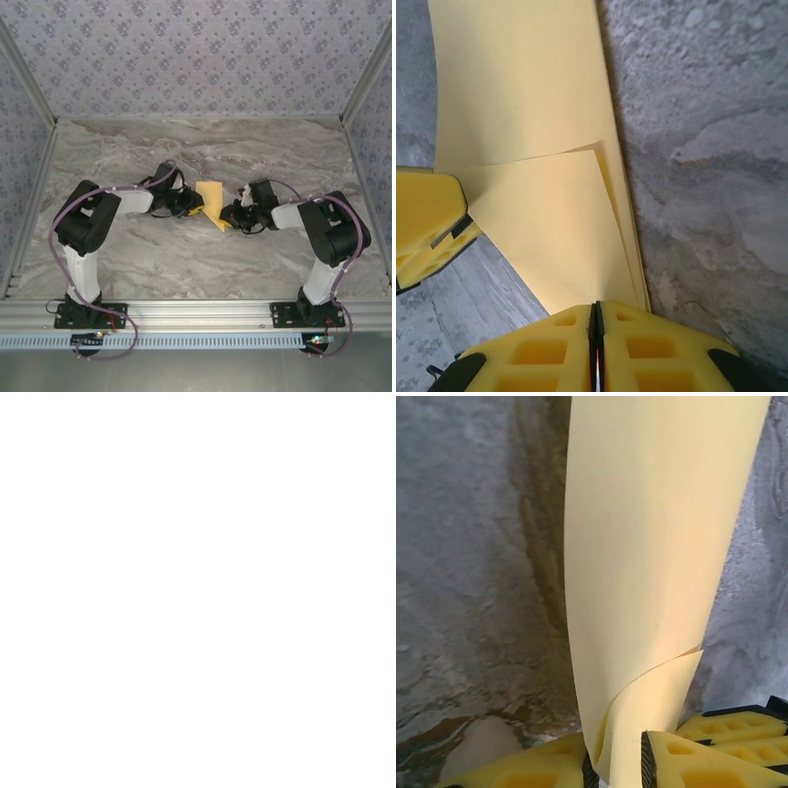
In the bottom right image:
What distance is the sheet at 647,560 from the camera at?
0.10 m
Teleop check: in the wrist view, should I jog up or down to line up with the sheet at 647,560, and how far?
0.04 m up
